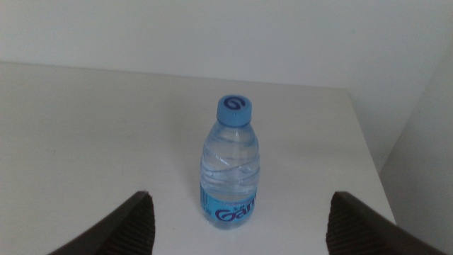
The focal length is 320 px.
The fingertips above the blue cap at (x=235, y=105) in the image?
no
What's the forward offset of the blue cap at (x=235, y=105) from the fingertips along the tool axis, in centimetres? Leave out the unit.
17.7
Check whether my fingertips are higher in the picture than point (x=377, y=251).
yes
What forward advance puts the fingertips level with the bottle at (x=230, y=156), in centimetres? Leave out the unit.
17.3
